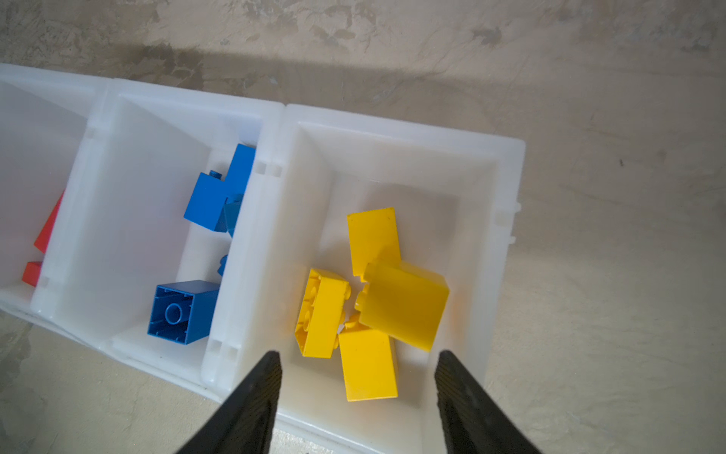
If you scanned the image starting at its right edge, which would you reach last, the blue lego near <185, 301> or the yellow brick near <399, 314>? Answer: the blue lego
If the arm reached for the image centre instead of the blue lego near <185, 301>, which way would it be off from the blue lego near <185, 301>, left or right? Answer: right
